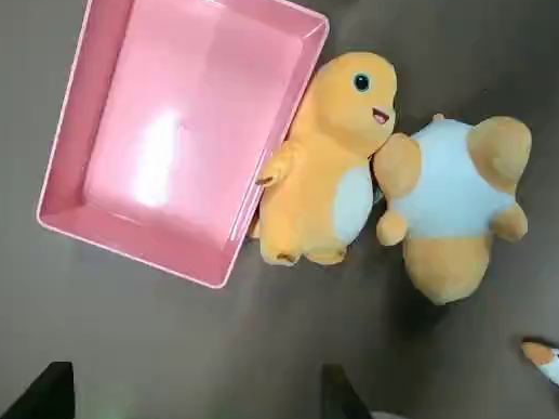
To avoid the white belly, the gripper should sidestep left.
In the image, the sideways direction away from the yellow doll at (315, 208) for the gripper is left.
